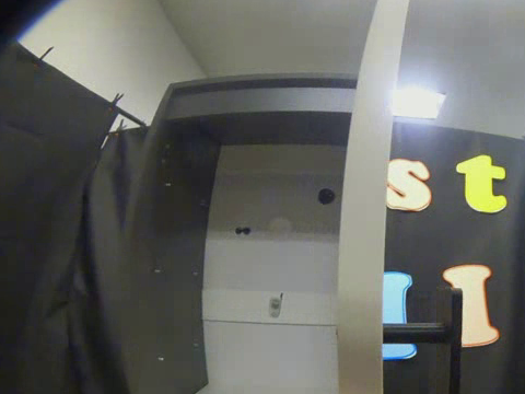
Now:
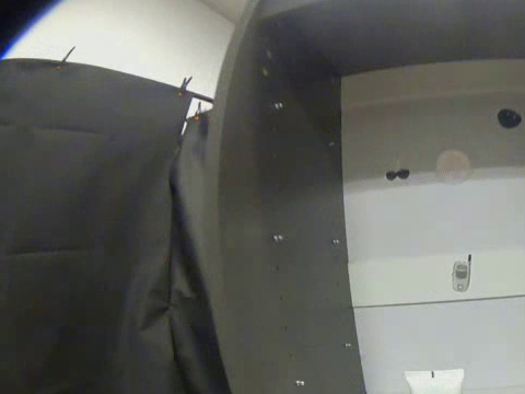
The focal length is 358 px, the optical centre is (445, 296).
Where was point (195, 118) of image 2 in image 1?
[115, 135]
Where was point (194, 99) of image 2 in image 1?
[119, 115]
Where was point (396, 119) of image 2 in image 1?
[251, 188]
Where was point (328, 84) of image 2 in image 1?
[210, 152]
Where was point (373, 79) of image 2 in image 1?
[242, 152]
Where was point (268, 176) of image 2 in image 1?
[160, 235]
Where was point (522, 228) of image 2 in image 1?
[318, 277]
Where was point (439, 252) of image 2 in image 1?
[263, 288]
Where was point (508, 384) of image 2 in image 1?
[300, 385]
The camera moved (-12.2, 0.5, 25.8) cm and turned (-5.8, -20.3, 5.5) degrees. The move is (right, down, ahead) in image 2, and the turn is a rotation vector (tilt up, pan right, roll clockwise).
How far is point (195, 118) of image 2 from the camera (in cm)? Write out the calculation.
In image 1: (115, 135)
Lens distortion: too large to triangulate
Estimated depth ≈ 88.2 cm
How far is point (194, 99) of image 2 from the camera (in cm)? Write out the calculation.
In image 1: (119, 115)
Lens distortion: too large to triangulate
Estimated depth ≈ 88.5 cm
